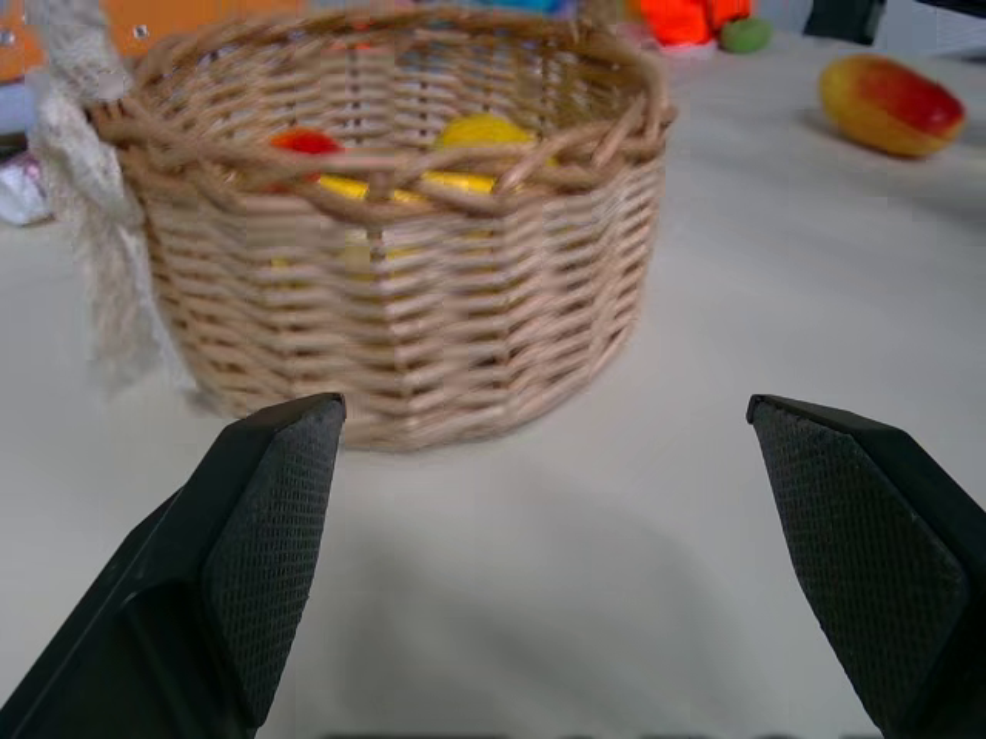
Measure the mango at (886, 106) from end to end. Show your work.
True span ≈ 10.2 cm
Edge pixels: (820, 78), (956, 136)
Span in the image = √((956 − 820)² + (136 − 78)²) = 148 px
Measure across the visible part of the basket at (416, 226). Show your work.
True span ≈ 16.3 cm
Edge pixels: (148, 249), (658, 207)
Span in the image = √((658 − 148)² + (249 − 207)²) = 512 px
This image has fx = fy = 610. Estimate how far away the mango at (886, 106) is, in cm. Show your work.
Distance from the camera = focal length × true span ÷ span in the image = 610 × 10.2 ÷ 148 = 42.0 cm
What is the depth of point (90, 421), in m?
0.214
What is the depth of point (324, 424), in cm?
9.4
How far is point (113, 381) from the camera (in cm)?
23.2
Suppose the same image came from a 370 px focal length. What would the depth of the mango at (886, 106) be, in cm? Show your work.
Distance from the camera = focal length × true span ÷ span in the image = 370 × 10.2 ÷ 148 = 25.5 cm
